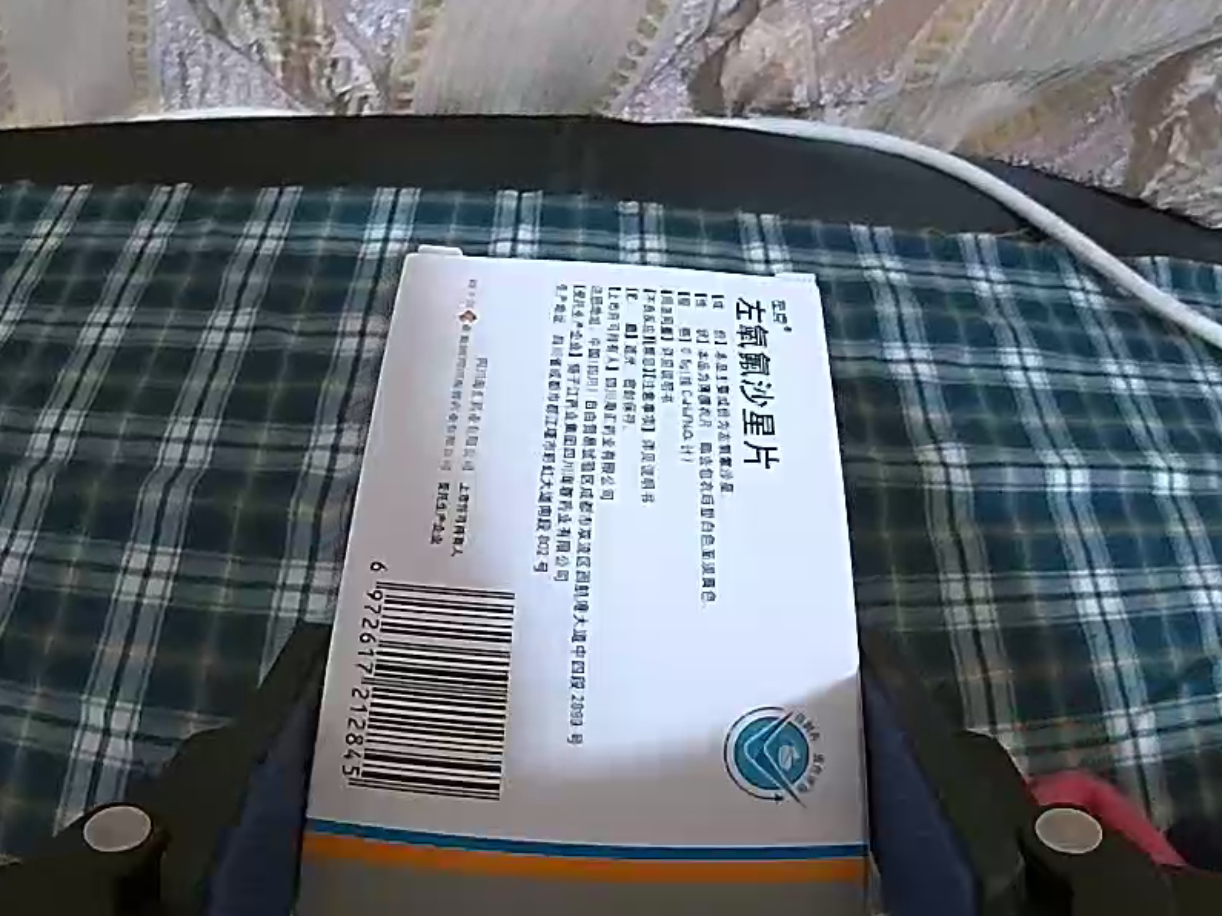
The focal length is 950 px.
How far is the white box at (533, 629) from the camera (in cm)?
11.2
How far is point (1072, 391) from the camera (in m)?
0.258
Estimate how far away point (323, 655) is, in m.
0.105
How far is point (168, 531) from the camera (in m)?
0.203
